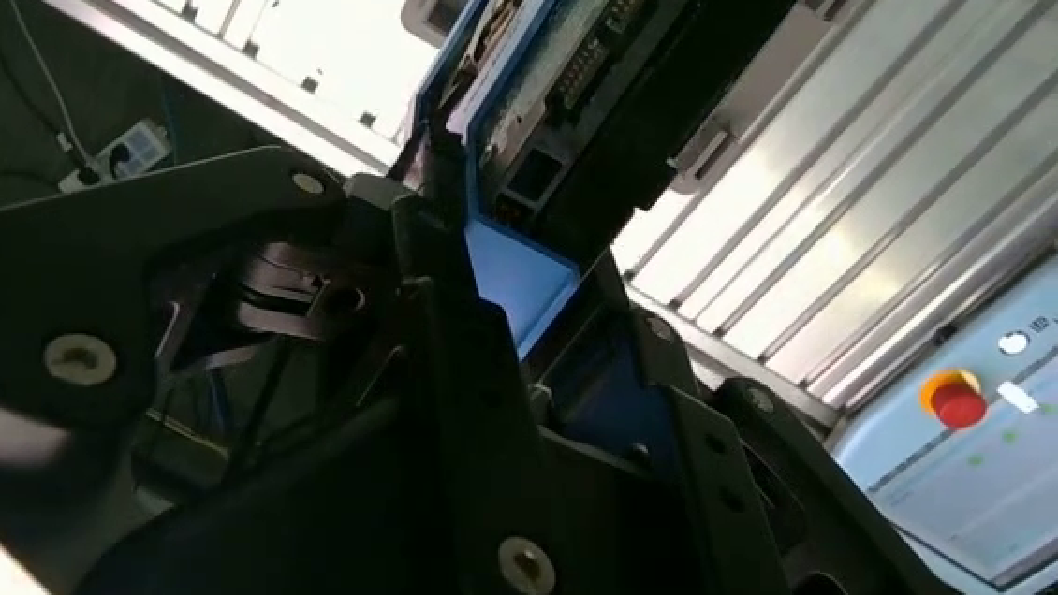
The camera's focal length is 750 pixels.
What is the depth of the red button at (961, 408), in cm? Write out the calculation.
True span ≈ 3.1 cm
Edges: (940, 387), (977, 424)
Span in pixels = √((977 - 940)² + (424 - 387)²) = 52 px
Depth = focal length · true span / span in pixels = 750 · 3.1 / 52 = 44.7 cm
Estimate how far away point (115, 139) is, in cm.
136.9
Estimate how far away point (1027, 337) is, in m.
0.461
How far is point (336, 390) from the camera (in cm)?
10.3
